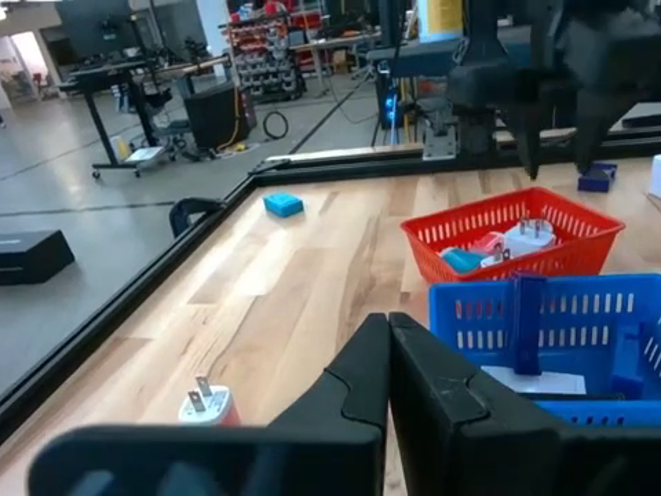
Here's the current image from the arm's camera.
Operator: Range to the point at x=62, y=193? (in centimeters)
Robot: 389.9 cm
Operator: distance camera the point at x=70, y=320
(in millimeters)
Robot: 2084 mm
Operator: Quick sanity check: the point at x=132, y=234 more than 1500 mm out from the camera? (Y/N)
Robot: Y
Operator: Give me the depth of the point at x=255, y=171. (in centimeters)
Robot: 78.5 cm
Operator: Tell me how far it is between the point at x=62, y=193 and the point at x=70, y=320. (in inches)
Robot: 89.4 in
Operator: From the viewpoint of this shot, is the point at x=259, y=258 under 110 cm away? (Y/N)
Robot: Y
